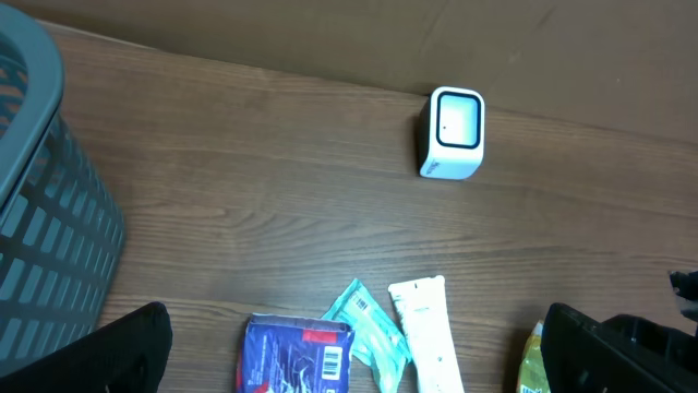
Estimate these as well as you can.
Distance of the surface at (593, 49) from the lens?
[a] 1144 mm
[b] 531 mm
b
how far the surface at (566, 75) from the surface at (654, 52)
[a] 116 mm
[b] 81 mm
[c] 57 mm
a
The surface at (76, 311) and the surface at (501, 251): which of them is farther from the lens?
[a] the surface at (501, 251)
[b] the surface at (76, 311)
a
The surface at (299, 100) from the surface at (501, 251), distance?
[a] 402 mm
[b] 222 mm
a
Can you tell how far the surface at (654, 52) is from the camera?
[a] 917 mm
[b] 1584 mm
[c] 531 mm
c
